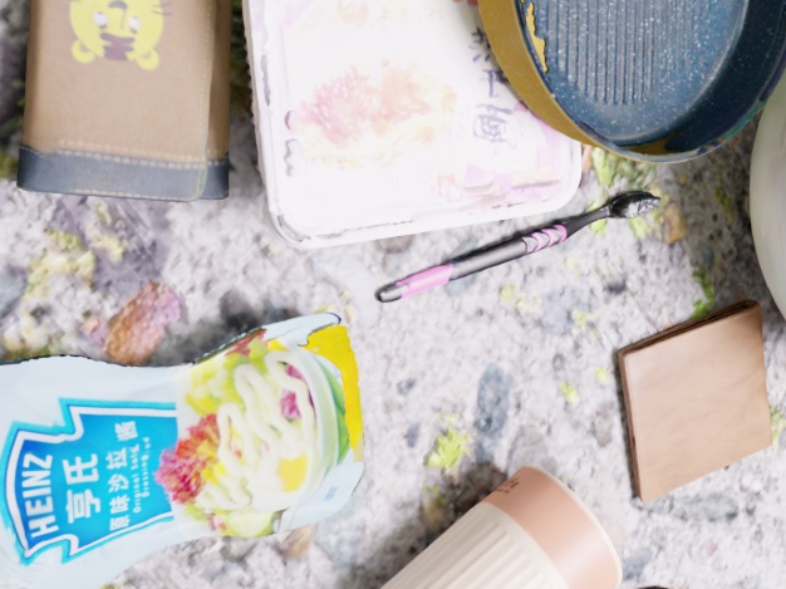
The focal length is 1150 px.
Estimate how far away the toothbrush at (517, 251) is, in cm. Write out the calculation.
Opposite edges: (375, 294), (654, 196)
Physical size parallel to the image plane ~ 16.3 cm
Size in the image = sqrt((654 - 375)**2 + (294 - 196)**2) = 296 px
Depth = focal length * physical size / size in the image = 1150 * 16.3 / 296 = 63.3 cm
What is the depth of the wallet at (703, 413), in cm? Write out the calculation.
Opposite edges: (755, 301), (640, 500)
Physical size parallel to the image plane ~ 14.4 cm
Size in the image = sqrt((755 - 640)**2 + (500 - 301)**2) = 230 px
Depth = focal length * physical size / size in the image = 1150 * 14.4 / 230 = 72.0 cm
